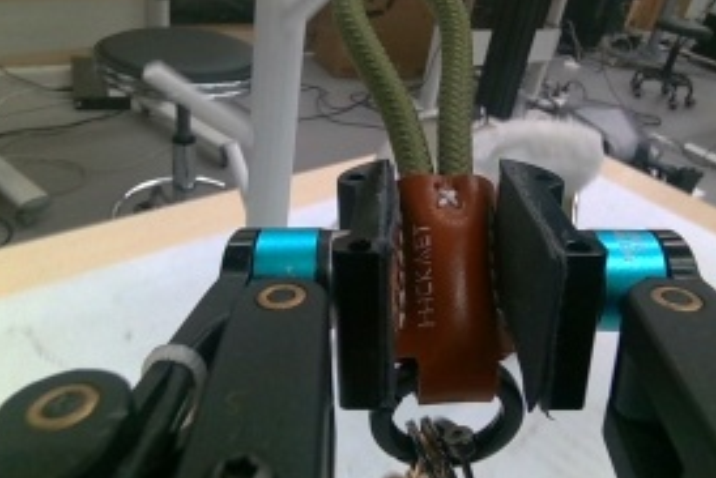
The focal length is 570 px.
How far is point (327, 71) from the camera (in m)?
2.778
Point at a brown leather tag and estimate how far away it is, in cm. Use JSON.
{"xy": [445, 317], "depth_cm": 9.8}
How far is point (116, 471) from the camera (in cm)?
5.4
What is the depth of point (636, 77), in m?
3.740
